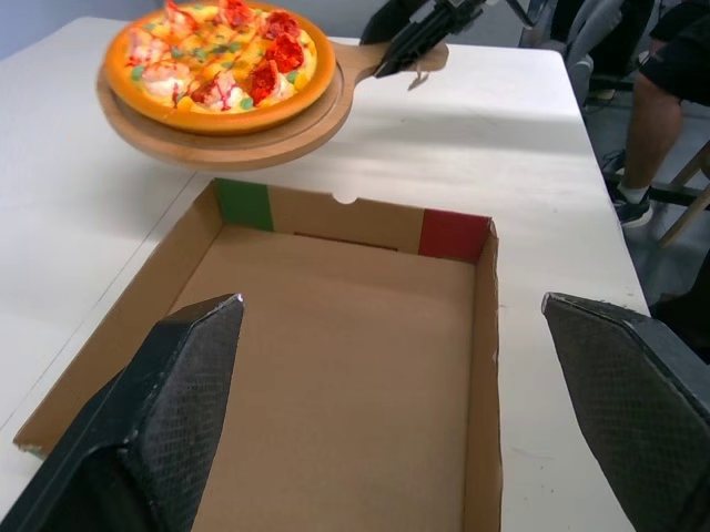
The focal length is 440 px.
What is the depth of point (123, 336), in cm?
26.1
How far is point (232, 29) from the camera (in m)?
0.322
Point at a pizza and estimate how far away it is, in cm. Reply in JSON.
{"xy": [227, 58], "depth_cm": 30.3}
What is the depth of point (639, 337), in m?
0.070
